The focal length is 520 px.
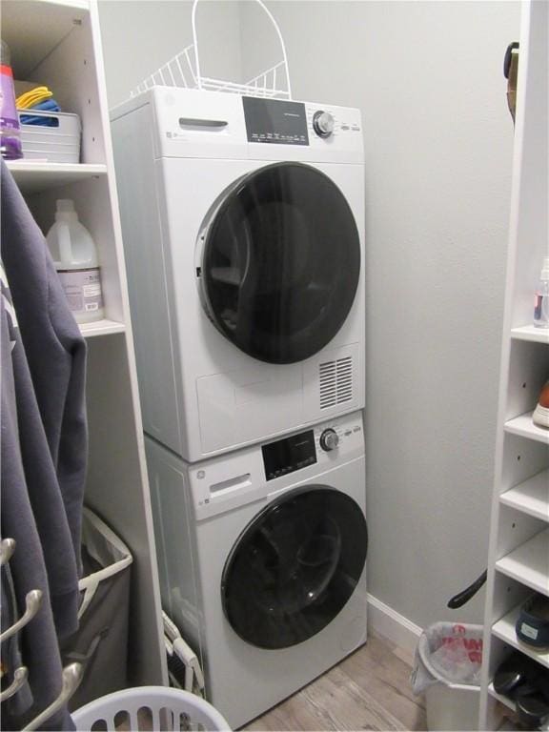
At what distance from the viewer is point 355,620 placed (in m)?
1.77

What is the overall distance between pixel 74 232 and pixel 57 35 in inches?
15.8

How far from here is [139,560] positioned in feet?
4.65

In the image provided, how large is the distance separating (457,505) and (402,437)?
0.84 feet

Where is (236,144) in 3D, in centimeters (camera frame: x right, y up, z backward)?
(-9, 53, -124)

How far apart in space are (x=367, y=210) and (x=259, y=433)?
78cm

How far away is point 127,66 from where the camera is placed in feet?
5.72

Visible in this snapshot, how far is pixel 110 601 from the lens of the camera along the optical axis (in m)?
1.43

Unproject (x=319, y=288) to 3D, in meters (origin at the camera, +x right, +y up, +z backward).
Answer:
(0.12, 0.21, -1.41)

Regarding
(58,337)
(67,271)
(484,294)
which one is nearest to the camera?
(58,337)

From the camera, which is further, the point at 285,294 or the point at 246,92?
the point at 246,92

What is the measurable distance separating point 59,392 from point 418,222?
43.1 inches

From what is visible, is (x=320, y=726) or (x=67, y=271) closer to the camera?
(x=67, y=271)

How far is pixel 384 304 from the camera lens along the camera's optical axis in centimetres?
163

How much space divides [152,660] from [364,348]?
1.10 metres

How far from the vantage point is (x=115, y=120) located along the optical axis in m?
1.30

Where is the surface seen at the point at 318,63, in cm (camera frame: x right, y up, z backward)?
(14, 98, -168)

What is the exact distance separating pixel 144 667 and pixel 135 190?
53.7 inches

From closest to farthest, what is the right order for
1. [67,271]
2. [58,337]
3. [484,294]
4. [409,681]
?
1. [58,337]
2. [67,271]
3. [484,294]
4. [409,681]

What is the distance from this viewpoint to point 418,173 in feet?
4.75

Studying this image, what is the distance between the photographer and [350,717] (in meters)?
1.57

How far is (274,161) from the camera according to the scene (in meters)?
1.29
